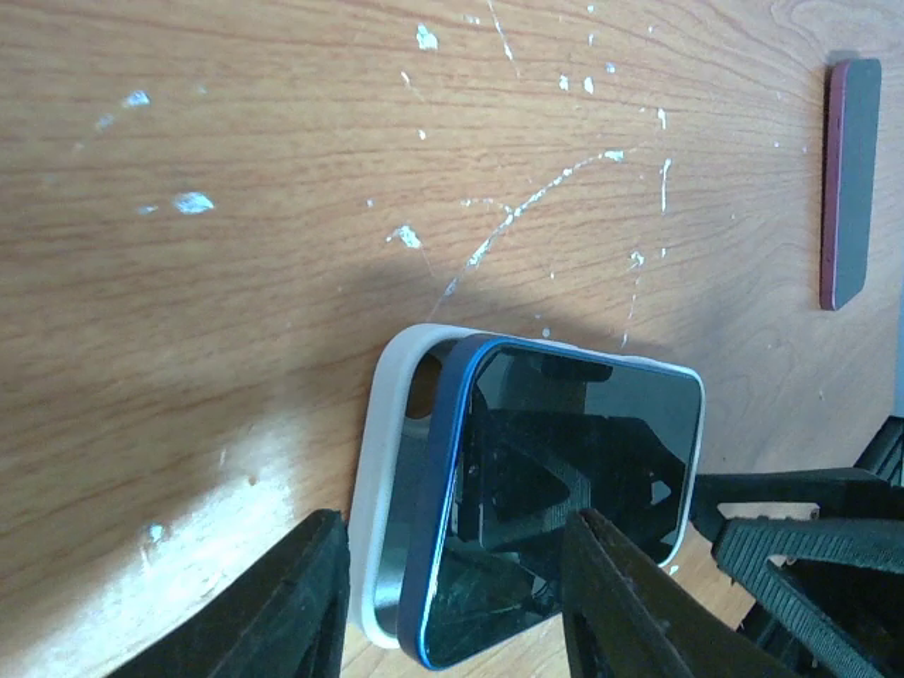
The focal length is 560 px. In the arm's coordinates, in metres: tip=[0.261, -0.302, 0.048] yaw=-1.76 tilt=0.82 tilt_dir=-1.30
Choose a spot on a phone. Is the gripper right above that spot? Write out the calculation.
Phone: at (855, 81)
Spot straight below the gripper: (340, 487)
Gap right in the image ≈ 0.335 m
Gap up in the image ≈ 0.160 m
Image right, in the arm's axes = (cos(yaw), sin(yaw)) = (cos(-1.76), sin(-1.76)) = (-0.188, -0.982)
Image up, in the arm's axes = (-sin(yaw), cos(yaw)) = (0.982, -0.188)
Move = gap right * image right + gap up * image up = 0.335 * (-0.188, -0.982) + 0.160 * (0.982, -0.188) = (0.094, -0.359) m
New position = tip + move = (0.261, -0.302) + (0.094, -0.359) = (0.355, -0.661) m
Distance to move = sqrt(0.094^2 + (-0.359)^2) = 0.371 m
Lined up (within 0.02 m)? 0.371 >= 0.02, so no
